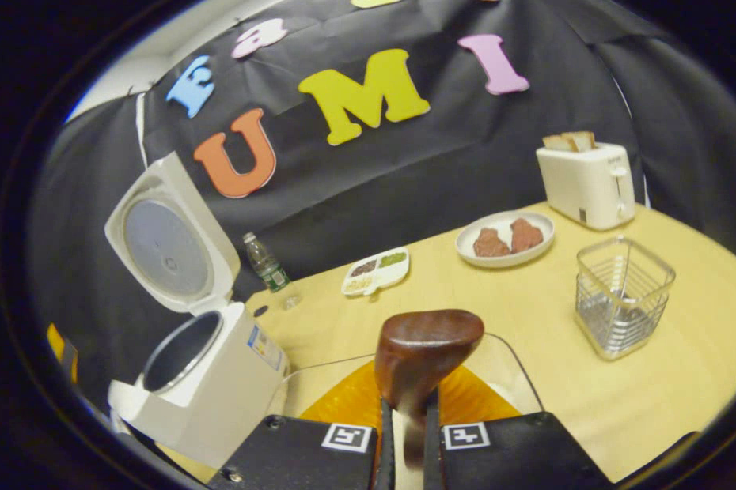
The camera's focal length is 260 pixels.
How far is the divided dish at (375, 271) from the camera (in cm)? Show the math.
Actual span ≈ 17.0 cm
Edge pixels: (341, 286), (409, 261)
Span in pixels = sqrt((409 - 341)^2 + (286 - 261)^2) = 72 px
Depth = focal length * actual span / span in pixels = 260 * 17.0 / 72 = 61.4 cm
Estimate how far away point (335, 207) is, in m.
0.798
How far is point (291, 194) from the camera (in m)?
0.760
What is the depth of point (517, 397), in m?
0.198
